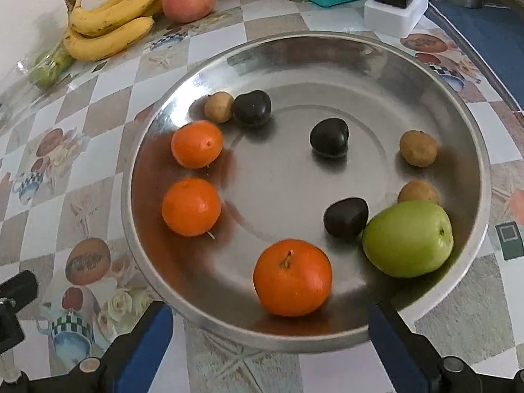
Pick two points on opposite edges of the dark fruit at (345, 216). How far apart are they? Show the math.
Physical size ≈ 2.4 cm
Edge pixels: (338, 239), (352, 197)
Size in the image = √((352 - 338)² + (239 - 197)²) = 44 px
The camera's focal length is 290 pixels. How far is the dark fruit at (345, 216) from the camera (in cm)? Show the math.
Depth = focal length × physical size / size in the image = 290 × 2.4 / 44 = 15.8 cm
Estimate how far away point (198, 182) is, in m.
0.175
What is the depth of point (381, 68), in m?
0.195
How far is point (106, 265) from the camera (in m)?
0.198
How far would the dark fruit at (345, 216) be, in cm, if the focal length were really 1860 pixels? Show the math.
Depth = focal length × physical size / size in the image = 1860 × 2.4 / 44 = 101.5 cm
